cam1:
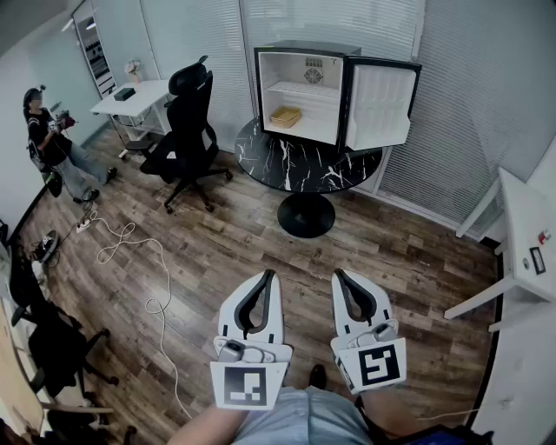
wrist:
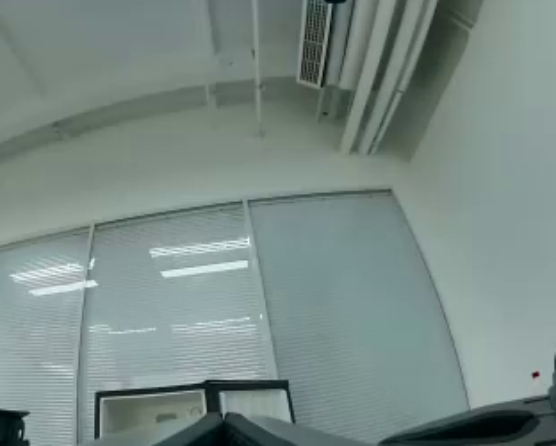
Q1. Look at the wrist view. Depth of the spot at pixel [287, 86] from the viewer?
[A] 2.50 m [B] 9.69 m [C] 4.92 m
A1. [A]

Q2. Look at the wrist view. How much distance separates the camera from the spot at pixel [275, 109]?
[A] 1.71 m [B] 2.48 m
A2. [B]

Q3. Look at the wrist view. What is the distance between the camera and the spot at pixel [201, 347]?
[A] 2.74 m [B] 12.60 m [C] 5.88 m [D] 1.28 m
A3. [D]

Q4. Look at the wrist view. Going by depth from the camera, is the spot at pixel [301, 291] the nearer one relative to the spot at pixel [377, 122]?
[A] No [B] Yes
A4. [B]

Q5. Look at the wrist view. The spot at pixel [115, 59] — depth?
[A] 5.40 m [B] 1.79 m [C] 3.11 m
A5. [B]

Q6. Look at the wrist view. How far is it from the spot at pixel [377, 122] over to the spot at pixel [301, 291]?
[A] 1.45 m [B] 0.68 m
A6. [A]

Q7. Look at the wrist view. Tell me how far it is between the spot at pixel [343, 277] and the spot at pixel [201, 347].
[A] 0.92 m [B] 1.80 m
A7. [A]

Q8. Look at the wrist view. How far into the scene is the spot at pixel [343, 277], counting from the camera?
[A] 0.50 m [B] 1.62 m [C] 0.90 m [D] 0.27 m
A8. [B]

